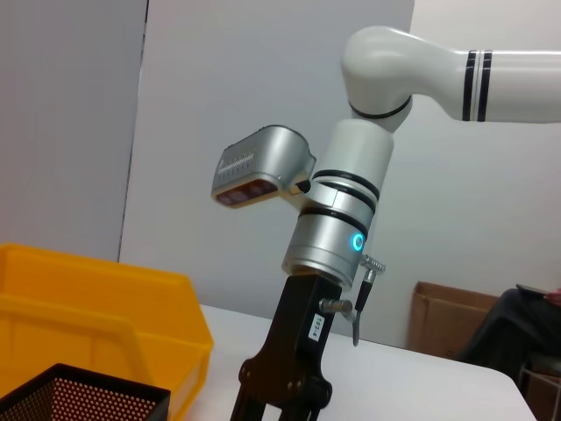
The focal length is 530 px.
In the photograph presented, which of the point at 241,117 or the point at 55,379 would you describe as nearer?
the point at 55,379

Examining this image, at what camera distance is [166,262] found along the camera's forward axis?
87.0 centimetres

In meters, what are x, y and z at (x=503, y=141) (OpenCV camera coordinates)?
(1.172, -0.368, 2.762)

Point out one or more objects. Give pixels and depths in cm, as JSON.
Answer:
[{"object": "trash can", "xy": [96, 316], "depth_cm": 37.5}]

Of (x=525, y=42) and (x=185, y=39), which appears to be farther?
(x=525, y=42)

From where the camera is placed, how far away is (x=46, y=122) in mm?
624

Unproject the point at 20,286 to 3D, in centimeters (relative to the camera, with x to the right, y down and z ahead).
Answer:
(-24.4, 7.0, 51.8)

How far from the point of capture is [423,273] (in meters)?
2.884

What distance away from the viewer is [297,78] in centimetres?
82.8

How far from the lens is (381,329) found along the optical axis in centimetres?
293.6

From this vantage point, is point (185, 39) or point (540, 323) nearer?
point (185, 39)

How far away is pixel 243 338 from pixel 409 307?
2354 millimetres

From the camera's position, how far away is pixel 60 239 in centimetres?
69.8

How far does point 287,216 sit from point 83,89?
354mm

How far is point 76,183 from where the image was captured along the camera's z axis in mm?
710

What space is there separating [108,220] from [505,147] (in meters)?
2.450

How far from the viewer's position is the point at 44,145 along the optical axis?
0.628m

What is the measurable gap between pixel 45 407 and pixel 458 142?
2.734 meters
